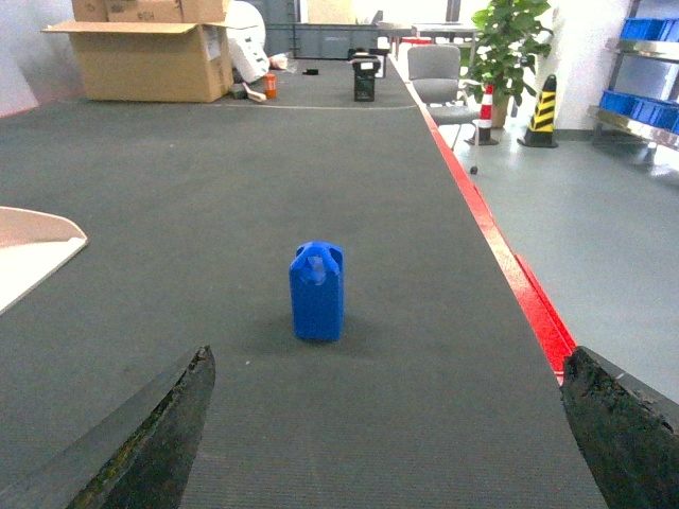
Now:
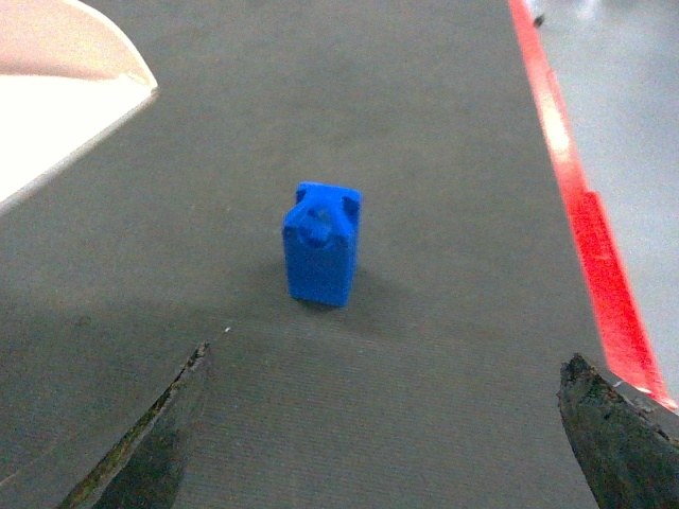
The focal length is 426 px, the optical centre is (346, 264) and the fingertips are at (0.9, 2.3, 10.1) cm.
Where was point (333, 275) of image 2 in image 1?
[328, 310]
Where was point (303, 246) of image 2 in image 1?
[305, 285]
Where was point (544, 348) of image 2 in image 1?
[498, 354]
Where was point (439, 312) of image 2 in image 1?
[413, 337]
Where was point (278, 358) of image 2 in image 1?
[290, 378]
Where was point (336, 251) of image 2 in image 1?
[330, 286]
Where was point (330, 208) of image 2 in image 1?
[322, 252]
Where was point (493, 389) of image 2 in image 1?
[464, 382]
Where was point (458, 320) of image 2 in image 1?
[429, 341]
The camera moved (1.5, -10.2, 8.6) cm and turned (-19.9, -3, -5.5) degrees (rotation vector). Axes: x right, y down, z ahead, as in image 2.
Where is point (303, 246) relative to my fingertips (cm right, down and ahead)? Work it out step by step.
In image 1: (305, 285)
Lens distortion: small
Corrected for the turn = (305, 285) rotated by (19.9, 3, 5.5) degrees = (332, 130)
Parallax in y = 130 - 246 = -116 px
Pixels from centre = 130 - 264 = -134 px
Depth = (focal length * move down - pixels from centre * move ahead) / parallax = (426 * (-10.2) - (-134) * 8.6) / (-116) = (-4345.2 - (-1152.4)) / (-116) = -3192.8 / (-116) = 27.5 cm
Right of the camera = (x - centre x) * depth / focal length = (303 - 346) * 27.5 / 426 = -2.8 cm
Down from the camera = (y - centre y) * depth / focal length = (246 - 264) * 27.5 / 426 = -1.2 cm
Offset = (right, down, depth) - fingertips = (-2.8, -1.2, 27.5) - (0.9, 2.3, 10.1) = (-3.7, -3.5, 17.4) cm
Between the fingers? no
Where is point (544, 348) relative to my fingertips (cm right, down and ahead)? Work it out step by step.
In image 1: (498, 354)
Lens distortion: small
Corrected for the turn = (498, 354) rotated by (19.9, 3, 5.5) degrees = (518, 220)
Parallax in y = 220 - 348 = -128 px
Pixels from centre = 220 - 264 = -44 px
Depth = (focal length * move down - pixels from centre * move ahead) / parallax = (426 * (-10.2) - (-44) * 8.6) / (-128) = (-4345.2 - (-378.4)) / (-128) = -3966.8 / (-128) = 31.0 cm
Right of the camera = (x - centre x) * depth / focal length = (544 - 346) * 31.0 / 426 = 14.4 cm
Down from the camera = (y - centre y) * depth / focal length = (348 - 264) * 31.0 / 426 = 6.1 cm
Offset = (right, down, depth) - fingertips = (14.4, 6.1, 31.0) - (0.9, 2.3, 10.1) = (13.5, 3.8, 20.9) cm
Between the fingers? no
